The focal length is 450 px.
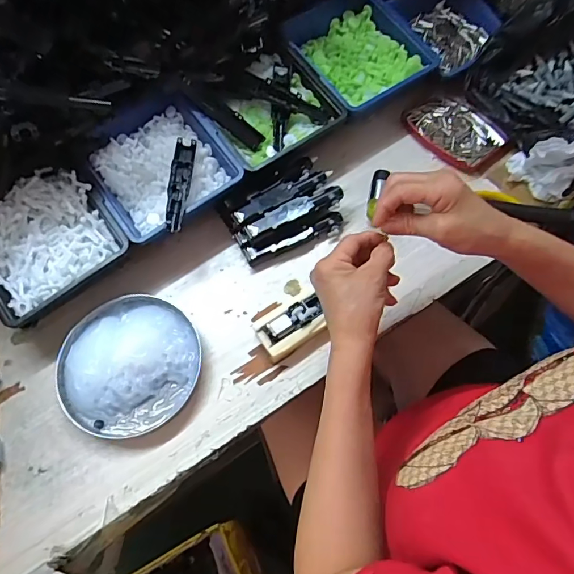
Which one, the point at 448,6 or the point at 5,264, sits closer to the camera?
the point at 5,264

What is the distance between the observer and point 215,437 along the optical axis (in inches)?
17.28

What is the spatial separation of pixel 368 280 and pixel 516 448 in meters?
0.158

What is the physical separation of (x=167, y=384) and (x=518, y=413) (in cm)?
32.0

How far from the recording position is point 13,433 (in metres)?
0.450

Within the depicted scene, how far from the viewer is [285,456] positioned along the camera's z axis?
555mm

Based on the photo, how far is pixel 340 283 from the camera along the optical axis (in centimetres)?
36.9

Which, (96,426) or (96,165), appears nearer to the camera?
(96,426)

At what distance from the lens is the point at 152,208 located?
1.662 ft

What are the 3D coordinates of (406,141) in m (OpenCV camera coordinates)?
(0.153, -0.187, 0.580)

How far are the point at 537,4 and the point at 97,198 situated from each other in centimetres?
56.3

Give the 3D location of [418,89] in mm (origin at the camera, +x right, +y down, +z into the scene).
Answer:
(165, -248, 565)

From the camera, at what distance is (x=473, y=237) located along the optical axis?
364 mm

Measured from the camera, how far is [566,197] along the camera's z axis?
51.0cm

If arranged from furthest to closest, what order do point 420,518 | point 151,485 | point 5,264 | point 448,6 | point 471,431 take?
point 448,6
point 5,264
point 151,485
point 471,431
point 420,518

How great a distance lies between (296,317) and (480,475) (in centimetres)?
24.3

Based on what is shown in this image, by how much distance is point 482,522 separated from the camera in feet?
0.717

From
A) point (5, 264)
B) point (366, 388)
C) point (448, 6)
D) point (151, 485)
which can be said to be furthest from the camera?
point (448, 6)

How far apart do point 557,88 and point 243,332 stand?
50.9 centimetres

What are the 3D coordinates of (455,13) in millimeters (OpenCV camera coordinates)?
(232, -376, 619)

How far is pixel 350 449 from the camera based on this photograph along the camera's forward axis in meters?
0.350

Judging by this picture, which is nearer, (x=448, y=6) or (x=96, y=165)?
(x=96, y=165)

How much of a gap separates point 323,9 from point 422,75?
15.3cm
